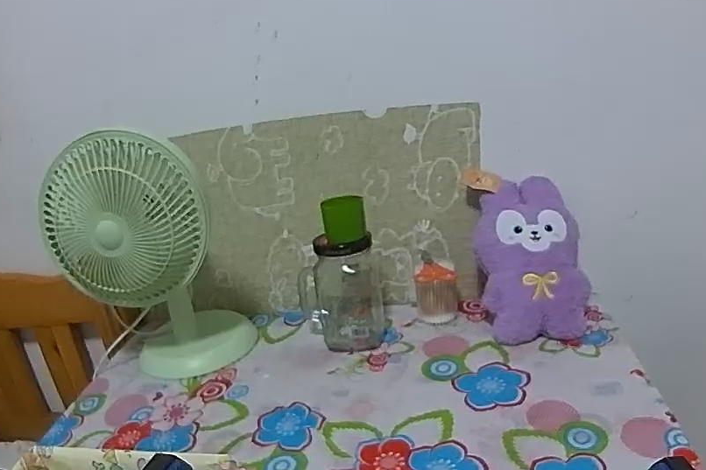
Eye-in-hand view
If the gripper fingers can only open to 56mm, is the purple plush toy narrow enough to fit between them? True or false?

false

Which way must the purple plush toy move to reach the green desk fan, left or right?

left

